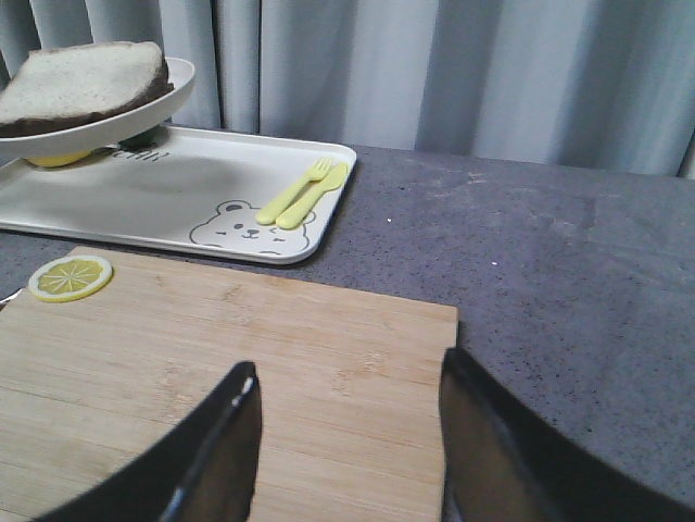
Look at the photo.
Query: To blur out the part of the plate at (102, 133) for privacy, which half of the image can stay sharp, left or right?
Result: right
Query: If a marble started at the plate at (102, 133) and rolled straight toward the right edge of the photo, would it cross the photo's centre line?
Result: yes
